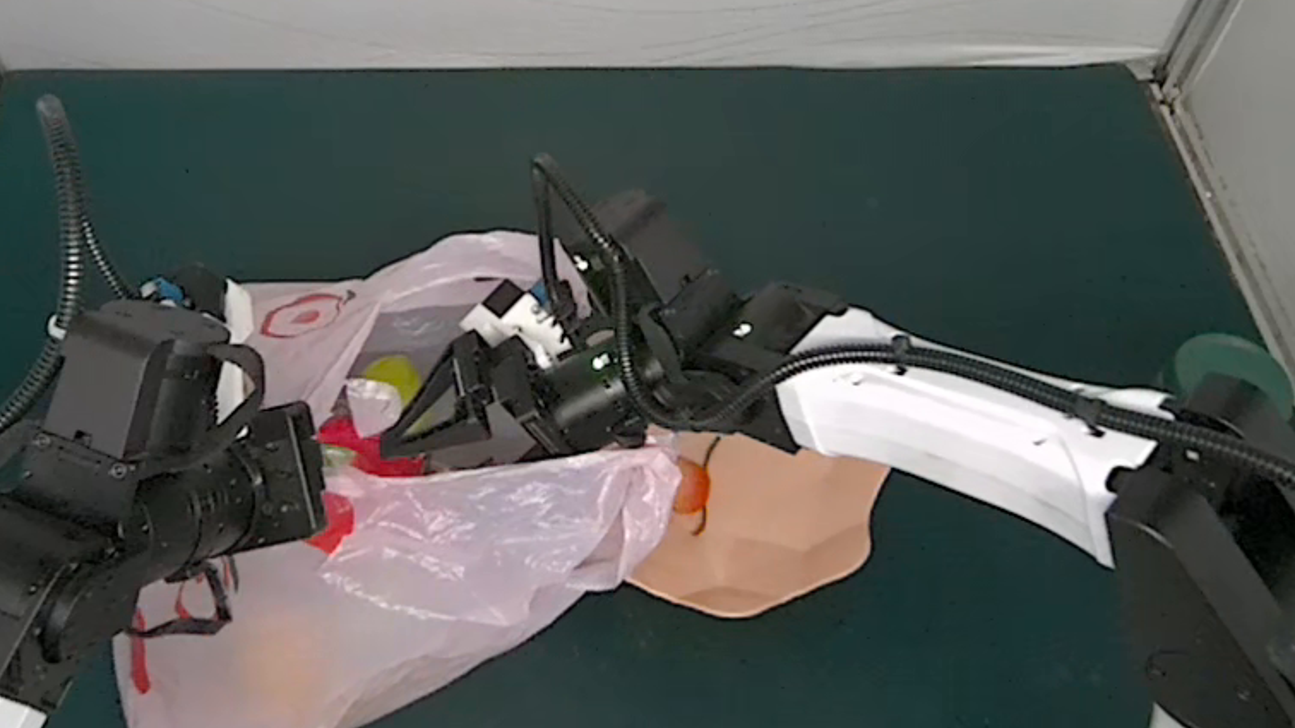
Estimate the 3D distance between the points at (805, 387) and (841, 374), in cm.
1.9
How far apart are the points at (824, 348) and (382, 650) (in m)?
0.300
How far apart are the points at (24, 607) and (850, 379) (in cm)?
37.4
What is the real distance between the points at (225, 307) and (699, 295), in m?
0.260
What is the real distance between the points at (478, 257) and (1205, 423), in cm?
46.0
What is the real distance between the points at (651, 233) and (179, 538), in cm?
28.7
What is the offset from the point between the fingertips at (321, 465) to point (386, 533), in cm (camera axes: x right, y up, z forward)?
4.0, -3.4, -2.0
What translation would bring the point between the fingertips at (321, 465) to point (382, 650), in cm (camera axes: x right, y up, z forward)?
3.9, -9.8, -2.6
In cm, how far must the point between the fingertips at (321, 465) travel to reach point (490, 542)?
10.9
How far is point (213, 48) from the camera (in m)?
1.254
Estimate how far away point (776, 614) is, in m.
0.831
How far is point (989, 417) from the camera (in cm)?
55.4
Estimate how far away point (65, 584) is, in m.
0.462
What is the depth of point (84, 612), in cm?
47.4
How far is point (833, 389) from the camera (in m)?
0.607
